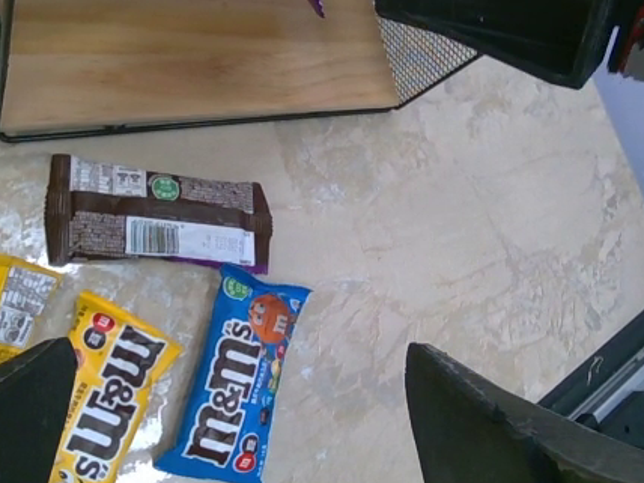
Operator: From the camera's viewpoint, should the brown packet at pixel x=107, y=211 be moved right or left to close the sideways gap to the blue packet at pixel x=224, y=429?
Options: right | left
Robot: right
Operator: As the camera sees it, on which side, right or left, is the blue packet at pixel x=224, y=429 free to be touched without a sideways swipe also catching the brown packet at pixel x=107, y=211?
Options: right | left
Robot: right
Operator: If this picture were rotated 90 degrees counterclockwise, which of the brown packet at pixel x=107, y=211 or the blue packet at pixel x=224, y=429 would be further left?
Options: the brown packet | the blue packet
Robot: the brown packet
